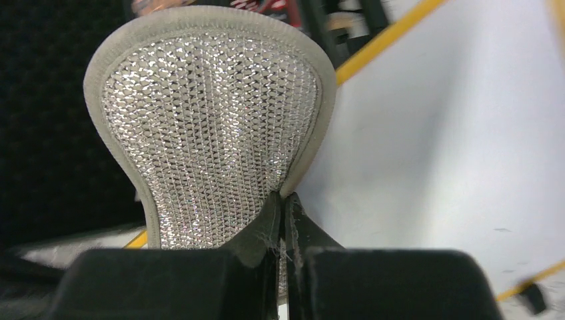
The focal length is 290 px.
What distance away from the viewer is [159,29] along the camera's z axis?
0.10 meters

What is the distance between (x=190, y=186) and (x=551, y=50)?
0.17 metres

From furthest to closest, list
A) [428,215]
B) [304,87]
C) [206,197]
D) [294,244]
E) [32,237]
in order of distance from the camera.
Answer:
1. [32,237]
2. [428,215]
3. [206,197]
4. [304,87]
5. [294,244]

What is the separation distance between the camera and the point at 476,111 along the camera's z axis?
132 millimetres

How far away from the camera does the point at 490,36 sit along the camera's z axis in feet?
0.38

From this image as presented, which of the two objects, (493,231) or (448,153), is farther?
(493,231)

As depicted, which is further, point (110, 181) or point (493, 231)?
point (110, 181)

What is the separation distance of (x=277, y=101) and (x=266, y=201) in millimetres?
46

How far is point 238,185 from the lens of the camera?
131mm

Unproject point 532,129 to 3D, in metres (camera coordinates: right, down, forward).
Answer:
(0.123, -0.017, 0.142)

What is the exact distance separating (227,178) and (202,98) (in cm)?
3.8

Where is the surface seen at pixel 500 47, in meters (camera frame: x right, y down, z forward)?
(0.089, -0.048, 0.118)

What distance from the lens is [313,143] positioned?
0.12 metres

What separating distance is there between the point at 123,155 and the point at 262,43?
74 mm

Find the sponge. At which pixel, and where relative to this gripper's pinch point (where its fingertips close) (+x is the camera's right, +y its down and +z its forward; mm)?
(210,113), offset (-29, -38, -36)

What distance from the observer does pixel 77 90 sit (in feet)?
1.06

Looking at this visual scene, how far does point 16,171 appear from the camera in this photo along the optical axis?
286mm

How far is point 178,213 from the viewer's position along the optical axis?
138 millimetres
